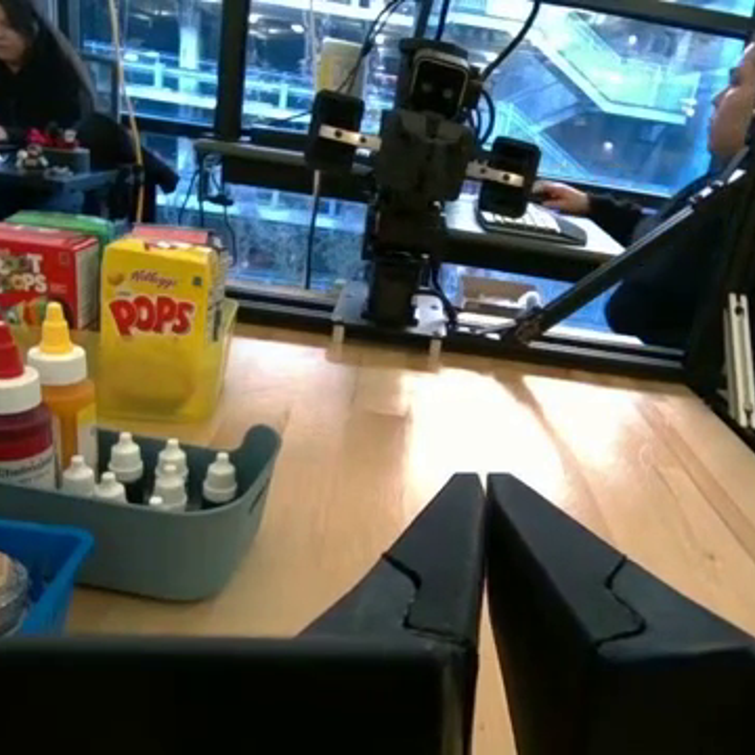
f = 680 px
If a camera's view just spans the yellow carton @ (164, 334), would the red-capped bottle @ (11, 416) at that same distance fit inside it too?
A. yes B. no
A
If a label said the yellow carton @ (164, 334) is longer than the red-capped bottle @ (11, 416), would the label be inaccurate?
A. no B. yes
A
